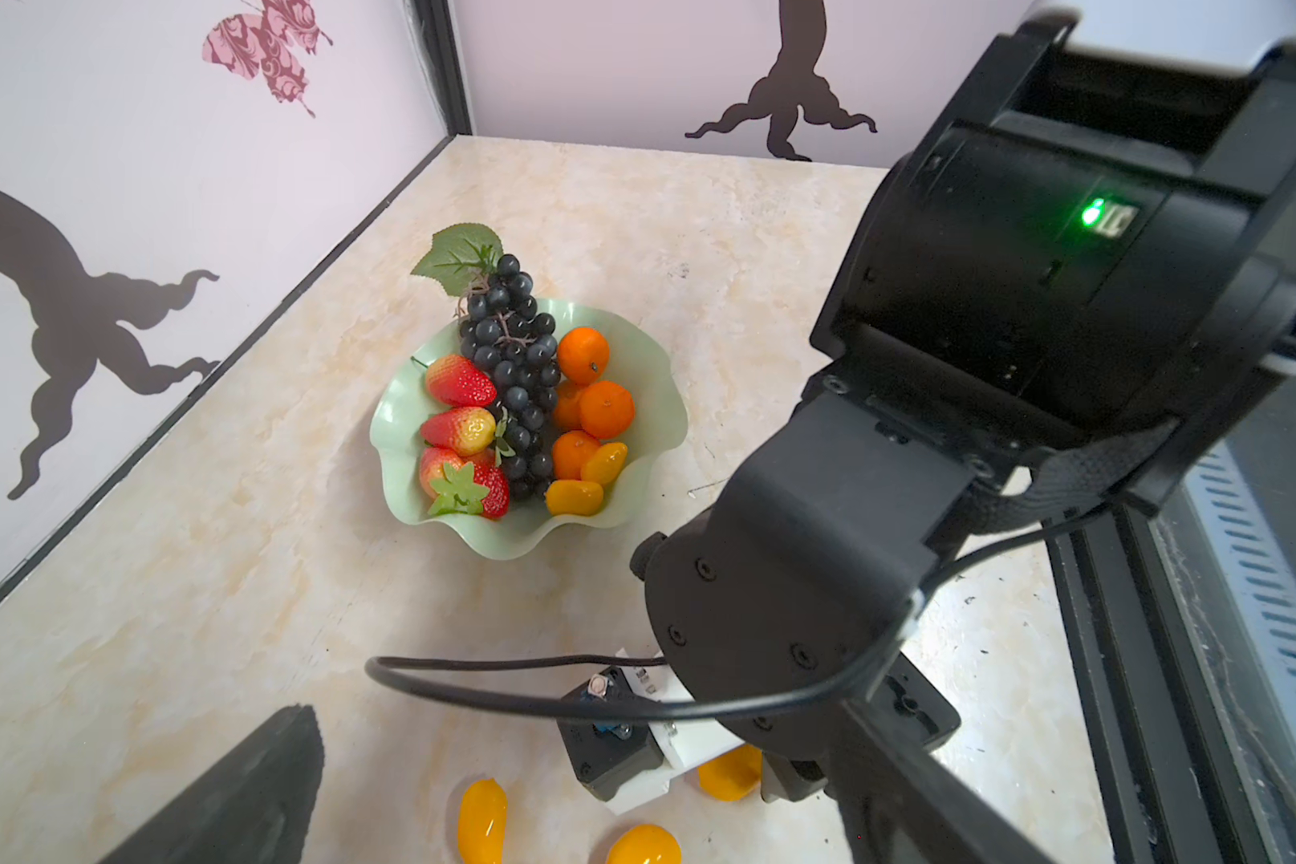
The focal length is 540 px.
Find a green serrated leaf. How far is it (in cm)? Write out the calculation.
Location: (461, 257)
Endpoints: (443, 286), (481, 224)
Apparent size = sqrt((481 - 443)^2 + (286 - 224)^2) = 73 px
Real size ≈ 6.3 cm
Depth = focal length * real size / apparent size = 540 * 6.3 / 73 = 46.6 cm
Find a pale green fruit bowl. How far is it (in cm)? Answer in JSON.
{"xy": [505, 538], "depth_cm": 36.3}
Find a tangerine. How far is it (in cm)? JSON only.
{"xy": [585, 347], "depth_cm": 42.0}
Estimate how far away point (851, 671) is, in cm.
11.2
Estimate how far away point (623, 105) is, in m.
0.806
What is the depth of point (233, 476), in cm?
45.5
